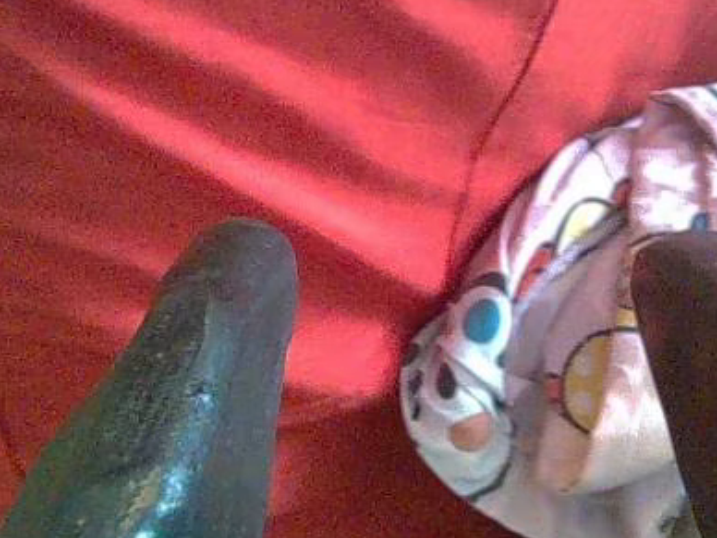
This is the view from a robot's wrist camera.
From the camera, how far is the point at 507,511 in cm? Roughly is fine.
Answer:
Approximately 49 cm
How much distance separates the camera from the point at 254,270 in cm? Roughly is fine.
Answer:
Approximately 9 cm
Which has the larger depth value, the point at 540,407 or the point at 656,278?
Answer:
The point at 540,407
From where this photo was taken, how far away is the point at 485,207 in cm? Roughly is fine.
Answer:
Approximately 48 cm
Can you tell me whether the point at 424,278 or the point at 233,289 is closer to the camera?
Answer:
The point at 233,289
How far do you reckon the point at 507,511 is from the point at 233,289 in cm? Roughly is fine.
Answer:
Approximately 45 cm
